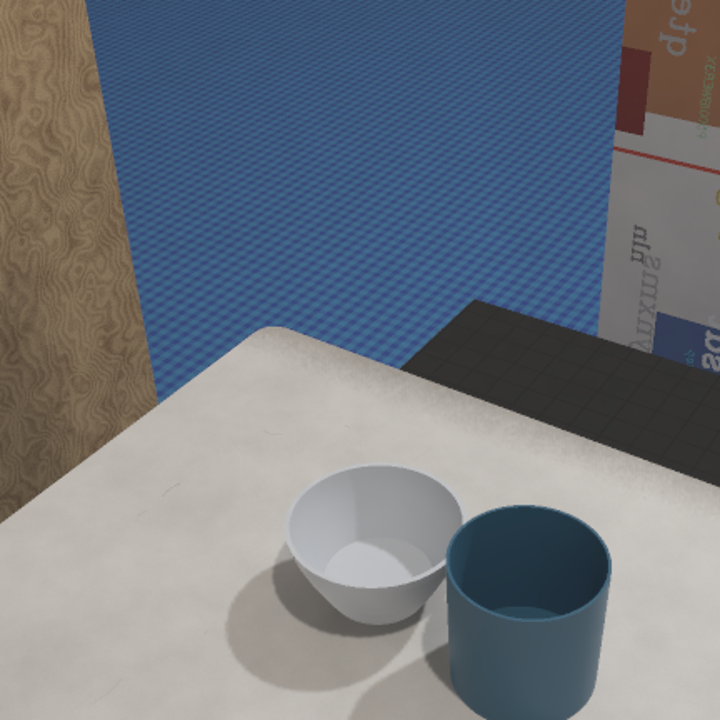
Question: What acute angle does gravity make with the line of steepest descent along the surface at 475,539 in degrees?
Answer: 1 deg

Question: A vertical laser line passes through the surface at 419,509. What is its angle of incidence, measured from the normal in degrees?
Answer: 67 deg

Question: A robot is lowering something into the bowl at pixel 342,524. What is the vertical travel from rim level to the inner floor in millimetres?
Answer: 36 millimeters

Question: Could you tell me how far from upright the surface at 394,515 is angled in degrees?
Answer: 25 deg

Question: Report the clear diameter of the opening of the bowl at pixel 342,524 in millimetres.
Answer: 82 millimeters

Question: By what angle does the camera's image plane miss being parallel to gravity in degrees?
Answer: 35 deg

